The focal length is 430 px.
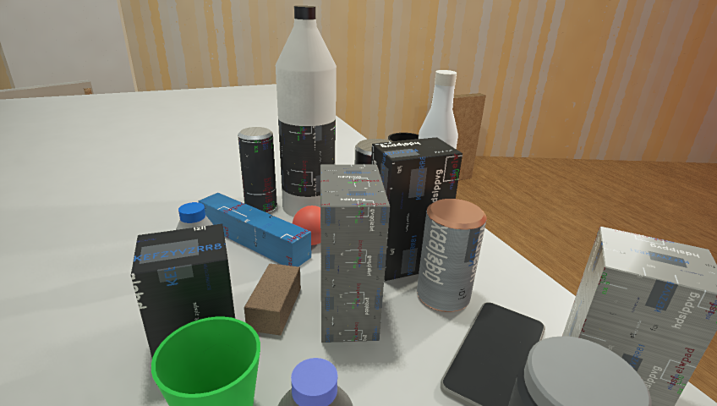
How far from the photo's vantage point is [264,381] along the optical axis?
41.6 centimetres

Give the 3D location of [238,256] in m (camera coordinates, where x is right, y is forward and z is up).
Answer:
(-0.167, 0.597, -0.074)

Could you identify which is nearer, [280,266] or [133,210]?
[280,266]

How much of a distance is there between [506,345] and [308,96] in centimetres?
40.5

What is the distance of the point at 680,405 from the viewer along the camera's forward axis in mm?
409

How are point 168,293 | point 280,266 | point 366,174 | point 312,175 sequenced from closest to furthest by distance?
point 168,293
point 366,174
point 280,266
point 312,175

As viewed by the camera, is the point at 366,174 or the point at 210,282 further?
the point at 366,174

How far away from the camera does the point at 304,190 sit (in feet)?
2.209

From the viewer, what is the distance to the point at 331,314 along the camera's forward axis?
44.4 cm

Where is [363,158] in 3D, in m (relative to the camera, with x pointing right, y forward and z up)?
(0.009, 0.675, 0.069)

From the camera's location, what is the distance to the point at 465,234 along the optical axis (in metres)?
0.458

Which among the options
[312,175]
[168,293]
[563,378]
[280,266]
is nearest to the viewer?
[563,378]

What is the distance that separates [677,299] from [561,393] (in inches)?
5.57

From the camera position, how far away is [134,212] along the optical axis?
694 mm

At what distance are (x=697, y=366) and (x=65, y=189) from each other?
7.046ft

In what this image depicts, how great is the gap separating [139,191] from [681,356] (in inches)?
30.70

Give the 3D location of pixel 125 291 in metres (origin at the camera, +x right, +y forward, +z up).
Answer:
(-0.284, 0.525, -0.108)

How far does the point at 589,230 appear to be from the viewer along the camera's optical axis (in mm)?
2574

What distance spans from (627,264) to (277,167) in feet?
2.204

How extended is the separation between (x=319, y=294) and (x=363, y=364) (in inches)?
4.67

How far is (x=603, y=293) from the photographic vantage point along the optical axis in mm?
341

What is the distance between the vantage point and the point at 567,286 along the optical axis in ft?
6.848

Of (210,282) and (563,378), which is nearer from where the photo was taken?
(563,378)
